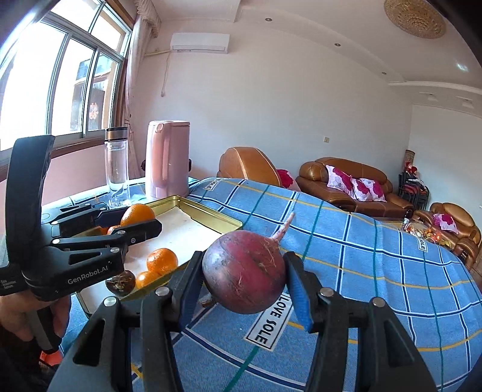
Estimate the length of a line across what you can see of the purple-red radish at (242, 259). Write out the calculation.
Physical span ≈ 4.5 cm
Edge pixels: (204, 254), (284, 265)
Span in pixels = √((284 − 204)² + (265 − 254)²) = 81 px
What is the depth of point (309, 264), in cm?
31.0
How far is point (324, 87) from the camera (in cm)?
225.0
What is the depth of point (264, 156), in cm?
151.7
